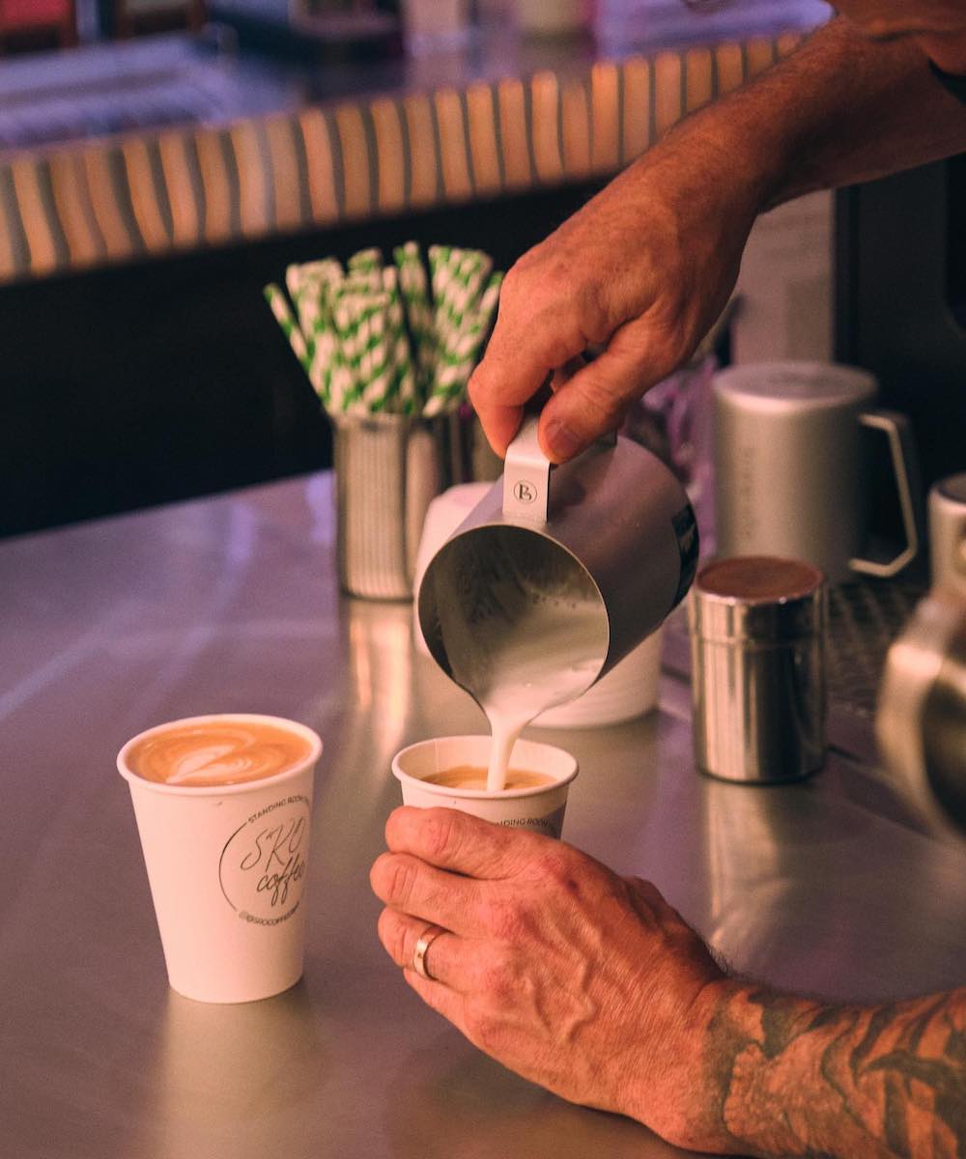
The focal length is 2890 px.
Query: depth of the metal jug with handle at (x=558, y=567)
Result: Around 1100 mm.
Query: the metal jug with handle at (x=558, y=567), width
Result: Around 82 mm.
